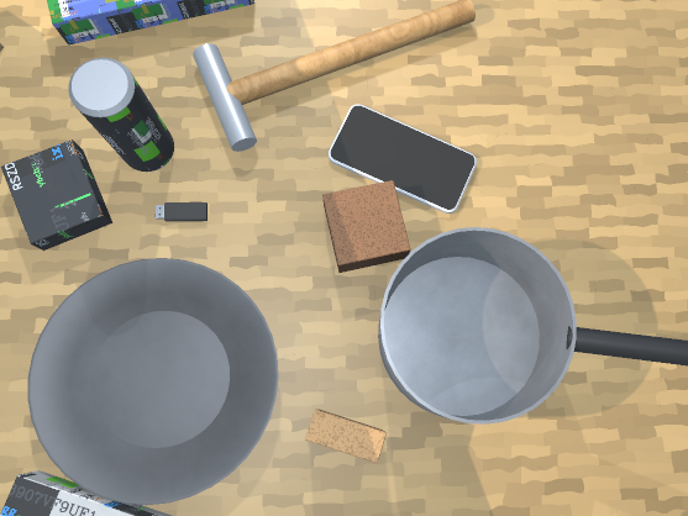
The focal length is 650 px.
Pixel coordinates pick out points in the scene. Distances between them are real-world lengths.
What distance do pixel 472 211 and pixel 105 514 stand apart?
0.44 meters

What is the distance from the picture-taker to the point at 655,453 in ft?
2.00

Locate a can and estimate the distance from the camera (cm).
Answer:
[121,112], 55.5 cm

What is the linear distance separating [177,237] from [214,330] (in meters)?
0.10

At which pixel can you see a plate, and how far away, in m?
[152,382], 0.625 m

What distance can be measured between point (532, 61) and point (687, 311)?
31.5 centimetres

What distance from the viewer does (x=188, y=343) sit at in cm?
63.3

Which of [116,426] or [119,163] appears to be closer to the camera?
[116,426]

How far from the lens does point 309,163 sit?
679 millimetres

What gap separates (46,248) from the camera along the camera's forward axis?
0.66 m

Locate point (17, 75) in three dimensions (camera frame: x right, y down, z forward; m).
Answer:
(-0.334, -0.187, 0.701)

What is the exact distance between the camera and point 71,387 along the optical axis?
0.62 m

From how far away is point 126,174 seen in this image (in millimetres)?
677

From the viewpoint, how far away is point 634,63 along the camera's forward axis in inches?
27.73

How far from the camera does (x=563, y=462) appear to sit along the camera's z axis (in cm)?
60.9

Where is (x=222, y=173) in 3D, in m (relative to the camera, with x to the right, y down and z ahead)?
(-0.123, -0.086, 0.677)

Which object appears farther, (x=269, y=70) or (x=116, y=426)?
(x=269, y=70)

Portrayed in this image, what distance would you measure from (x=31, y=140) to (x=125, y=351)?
240 mm
